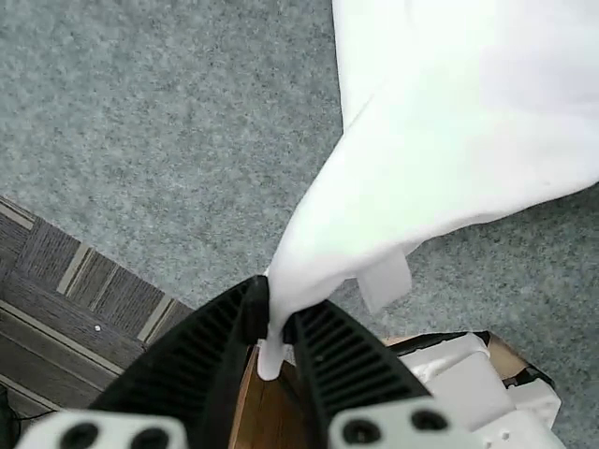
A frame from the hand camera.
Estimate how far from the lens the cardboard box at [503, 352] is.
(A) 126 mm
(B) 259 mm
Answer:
B
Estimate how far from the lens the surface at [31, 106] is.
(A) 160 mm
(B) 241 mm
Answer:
B
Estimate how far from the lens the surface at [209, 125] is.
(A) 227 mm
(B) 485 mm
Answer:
A
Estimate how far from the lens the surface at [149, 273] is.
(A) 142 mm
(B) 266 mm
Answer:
B
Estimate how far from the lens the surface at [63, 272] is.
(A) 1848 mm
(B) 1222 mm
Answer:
B
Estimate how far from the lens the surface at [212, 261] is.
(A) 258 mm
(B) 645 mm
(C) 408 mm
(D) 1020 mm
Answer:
A
